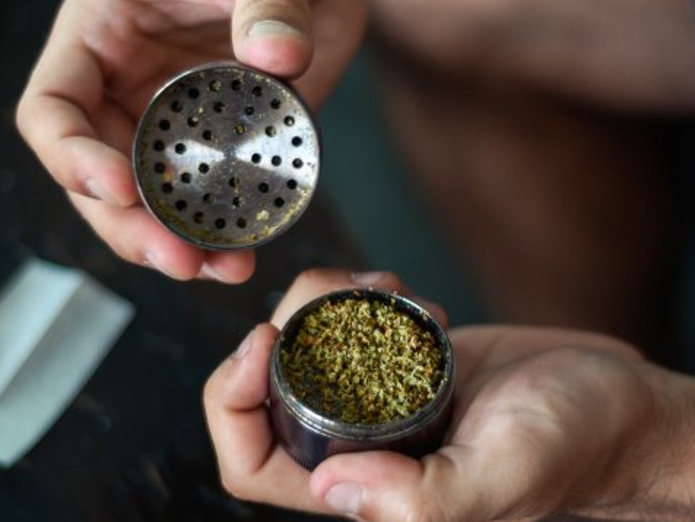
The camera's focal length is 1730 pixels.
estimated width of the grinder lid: 52 millimeters
